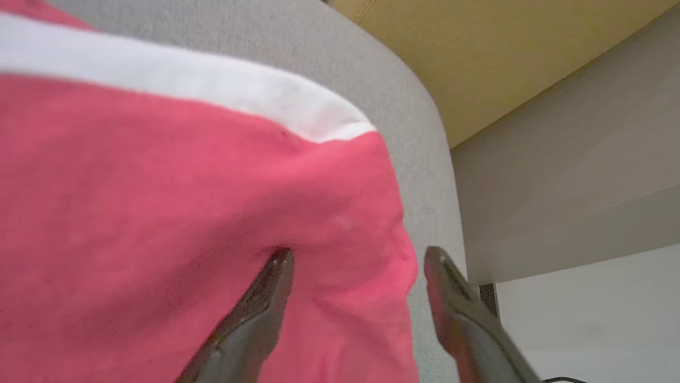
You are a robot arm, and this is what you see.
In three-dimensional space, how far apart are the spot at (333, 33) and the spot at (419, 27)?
5.8 inches.
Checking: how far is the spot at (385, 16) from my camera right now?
15.4 inches.
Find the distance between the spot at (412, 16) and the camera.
15.0 inches.
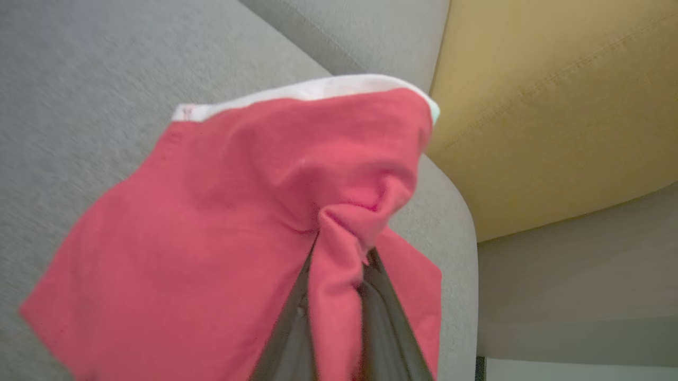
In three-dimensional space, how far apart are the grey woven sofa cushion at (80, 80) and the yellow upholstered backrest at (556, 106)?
20.0 inches.
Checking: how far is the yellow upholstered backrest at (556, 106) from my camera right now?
13.6 inches.
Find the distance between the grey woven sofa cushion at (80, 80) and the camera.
6.5 inches.
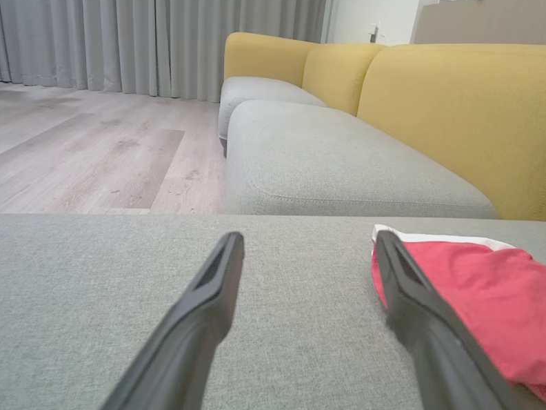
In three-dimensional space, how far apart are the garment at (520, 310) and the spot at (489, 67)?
32.4 inches.
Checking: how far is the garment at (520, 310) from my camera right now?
8.7 inches.
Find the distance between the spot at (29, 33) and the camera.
122.3 inches.
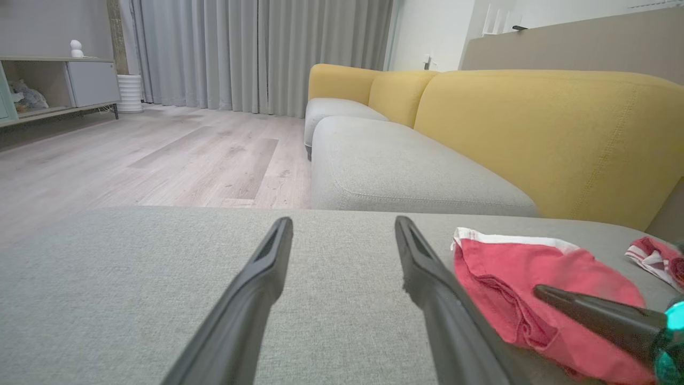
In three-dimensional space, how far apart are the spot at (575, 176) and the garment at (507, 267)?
23.5 inches.
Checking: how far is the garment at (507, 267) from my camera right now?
9.3 inches.
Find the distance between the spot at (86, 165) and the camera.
52.0 inches.
